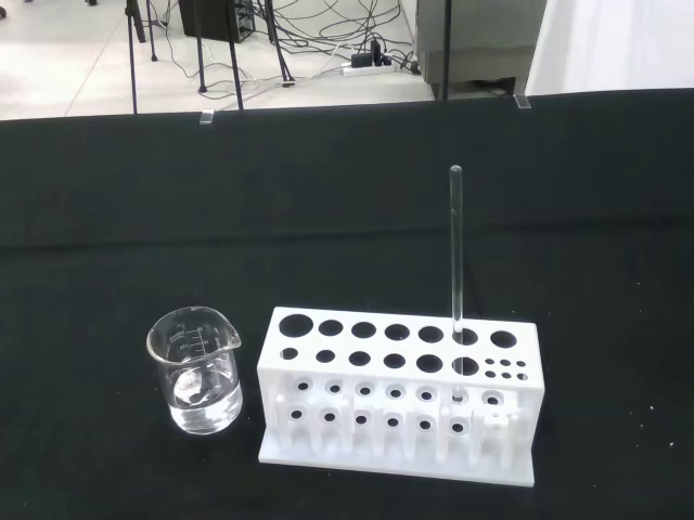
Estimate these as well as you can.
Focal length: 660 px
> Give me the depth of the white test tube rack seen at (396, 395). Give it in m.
0.548 m
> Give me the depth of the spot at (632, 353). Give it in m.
0.656 m
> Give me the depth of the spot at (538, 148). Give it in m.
0.953 m
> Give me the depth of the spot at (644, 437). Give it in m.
0.583 m
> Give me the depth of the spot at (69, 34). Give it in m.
3.301 m
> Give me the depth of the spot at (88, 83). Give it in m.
2.865 m
